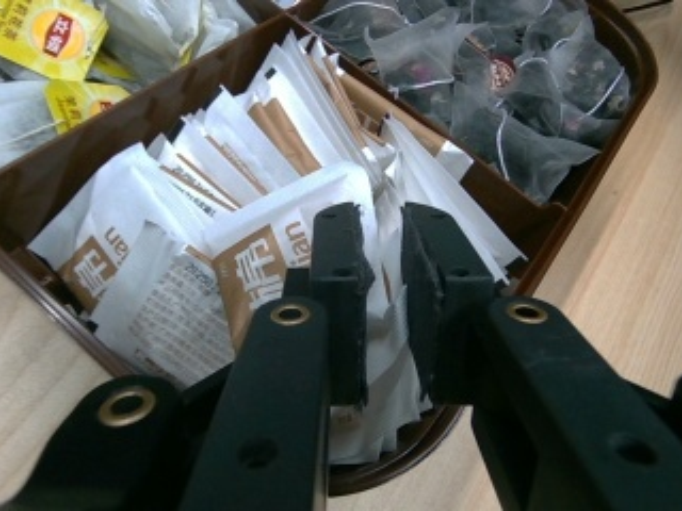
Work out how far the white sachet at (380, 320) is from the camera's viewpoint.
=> 0.108 m
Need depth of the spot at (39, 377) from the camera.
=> 0.146 m
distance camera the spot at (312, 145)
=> 0.153 m
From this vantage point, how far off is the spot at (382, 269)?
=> 0.120 m
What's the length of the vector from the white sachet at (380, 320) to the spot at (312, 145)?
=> 0.071 m
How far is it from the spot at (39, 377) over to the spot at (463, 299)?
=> 0.137 m
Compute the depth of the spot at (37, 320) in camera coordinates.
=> 0.153 m
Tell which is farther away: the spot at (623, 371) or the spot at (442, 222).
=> the spot at (623, 371)
